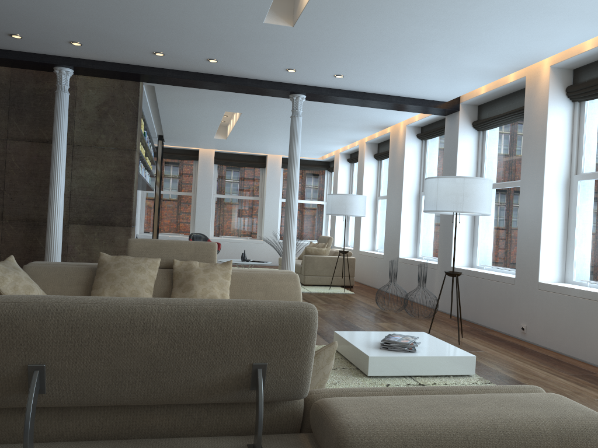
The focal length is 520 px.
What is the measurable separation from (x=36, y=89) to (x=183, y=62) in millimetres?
1977

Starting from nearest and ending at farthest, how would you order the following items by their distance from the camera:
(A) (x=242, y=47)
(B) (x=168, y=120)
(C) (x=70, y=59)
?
(A) (x=242, y=47)
(C) (x=70, y=59)
(B) (x=168, y=120)

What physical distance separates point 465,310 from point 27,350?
21.3 feet

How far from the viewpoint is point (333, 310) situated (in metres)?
7.14

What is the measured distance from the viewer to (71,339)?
1153 millimetres

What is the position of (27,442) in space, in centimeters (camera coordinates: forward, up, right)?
(110, -46, -57)

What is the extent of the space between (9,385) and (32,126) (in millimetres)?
6187

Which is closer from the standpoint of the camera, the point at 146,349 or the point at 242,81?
the point at 146,349

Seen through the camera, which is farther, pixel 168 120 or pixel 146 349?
pixel 168 120

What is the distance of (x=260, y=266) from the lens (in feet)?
45.2

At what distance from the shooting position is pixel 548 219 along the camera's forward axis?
18.3 feet

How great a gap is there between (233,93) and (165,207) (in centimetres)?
696

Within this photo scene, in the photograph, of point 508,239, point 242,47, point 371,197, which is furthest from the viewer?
point 371,197

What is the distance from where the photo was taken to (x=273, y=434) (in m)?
1.36

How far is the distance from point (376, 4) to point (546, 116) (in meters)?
2.50

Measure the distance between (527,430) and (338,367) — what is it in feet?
9.77

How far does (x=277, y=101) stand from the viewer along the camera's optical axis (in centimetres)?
782

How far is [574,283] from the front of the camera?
5484mm

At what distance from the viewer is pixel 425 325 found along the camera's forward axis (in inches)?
251

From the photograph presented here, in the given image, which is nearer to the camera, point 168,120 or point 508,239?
point 508,239

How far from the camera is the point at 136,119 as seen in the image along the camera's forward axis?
22.2 feet

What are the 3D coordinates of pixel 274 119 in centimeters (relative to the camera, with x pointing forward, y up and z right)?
(917, 186, -44)

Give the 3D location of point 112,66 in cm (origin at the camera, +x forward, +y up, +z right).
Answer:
(629, 191, -227)
